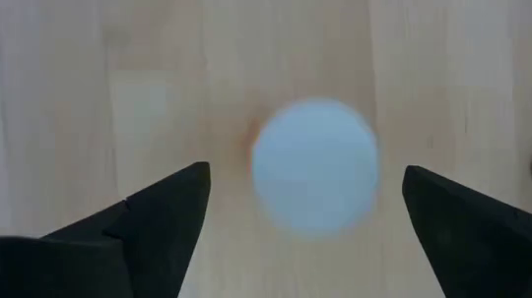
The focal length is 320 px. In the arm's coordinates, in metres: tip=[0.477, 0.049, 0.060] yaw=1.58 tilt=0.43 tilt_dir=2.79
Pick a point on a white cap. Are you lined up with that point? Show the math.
White cap: at (315, 165)
Going straight down, the gripper lands at: (308, 179)
Gap right in the image ≈ 0.002 m
Gap up in the image ≈ 0.005 m
Image right, in the arm's axes = (cos(yaw), sin(yaw)) = (cos(1.58), sin(1.58)) = (-0.009, 1.000)
Image up, in the arm's axes = (-sin(yaw), cos(yaw)) = (-1.000, -0.009)
Move = gap right × image right + gap up × image up = 0.002 × (-0.009, 1.000) + 0.005 × (-1.000, -0.009) = (-0.005, 0.002) m
New position = tip + move = (0.477, 0.049) + (-0.005, 0.002) = (0.472, 0.051) m
Length of the move = √((-0.005)² + 0.002²) = 0.005 m
Lined up (within 0.02 m)? 0.005 < 0.02, so yes
